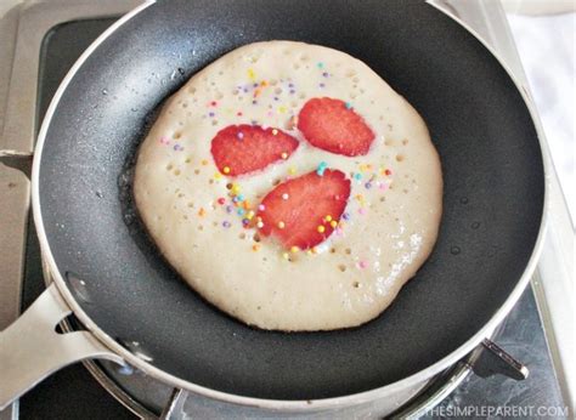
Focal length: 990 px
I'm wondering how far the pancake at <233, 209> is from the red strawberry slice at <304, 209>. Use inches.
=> about 1.1 inches
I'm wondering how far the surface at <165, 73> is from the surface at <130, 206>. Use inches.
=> about 2.6 inches
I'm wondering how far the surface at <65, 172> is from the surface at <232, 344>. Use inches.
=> about 3.8 inches
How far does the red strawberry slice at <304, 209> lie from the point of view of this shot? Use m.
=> about 0.397 metres
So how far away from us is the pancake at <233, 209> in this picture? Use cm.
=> about 40.1 centimetres
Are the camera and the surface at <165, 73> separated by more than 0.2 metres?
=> yes
